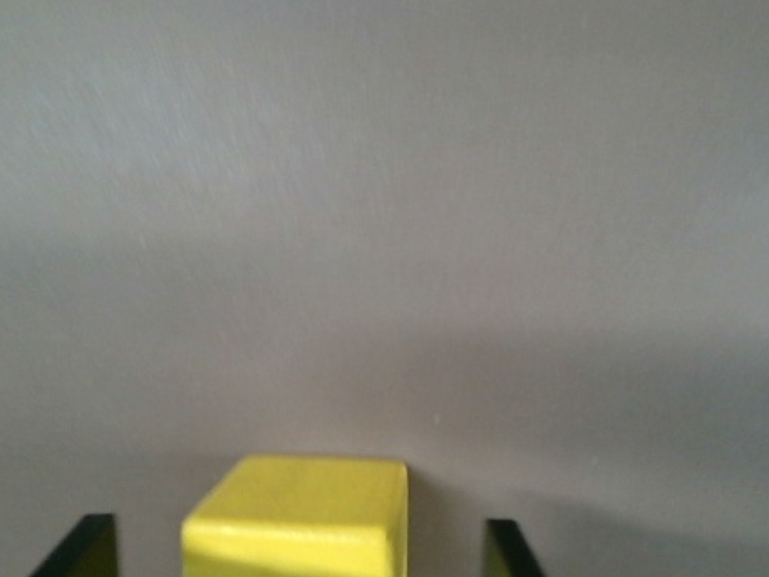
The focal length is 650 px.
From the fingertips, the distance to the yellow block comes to 0.9 in.
